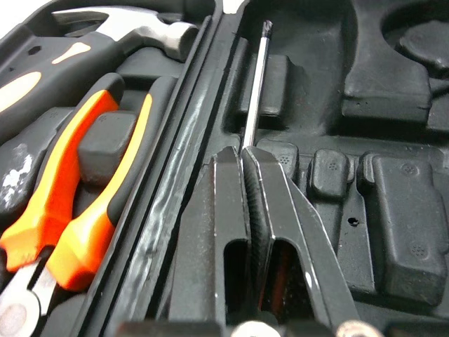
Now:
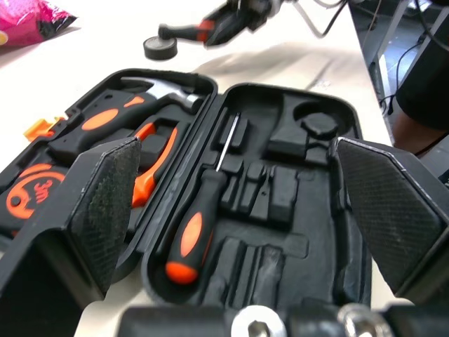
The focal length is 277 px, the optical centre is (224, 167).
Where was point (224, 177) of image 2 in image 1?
hidden
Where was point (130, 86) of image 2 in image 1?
[76, 26]
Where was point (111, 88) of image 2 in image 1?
[40, 35]
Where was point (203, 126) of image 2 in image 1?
[202, 81]
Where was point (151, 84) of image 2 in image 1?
[105, 16]
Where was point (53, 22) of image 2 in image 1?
out of view
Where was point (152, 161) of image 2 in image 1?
[109, 172]
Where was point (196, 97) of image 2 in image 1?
[186, 27]
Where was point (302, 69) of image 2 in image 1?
out of view
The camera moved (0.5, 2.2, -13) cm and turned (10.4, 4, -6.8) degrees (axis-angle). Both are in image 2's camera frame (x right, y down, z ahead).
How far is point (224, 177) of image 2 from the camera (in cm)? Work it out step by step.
In image 1: hidden, so can't triangulate
Depth by eye: about 22.5 cm
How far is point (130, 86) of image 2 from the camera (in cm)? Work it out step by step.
In image 1: (76, 26)
Lens distortion: small
Corrected for the turn = (76, 26) rotated by (-10.4, -4, 6.8) degrees = (77, 64)
Disparity in x = 77 - 130 = -53 px
Pixels from centre = 77 - 224 = -147 px
Depth = (focal length * move right - pixels from centre * move ahead) / disparity = (277 * 0.5 - (-147) * (-13)) / (-53) = (138.5 - 1911) / (-53) = -1772.5 / (-53) = 33.4 cm
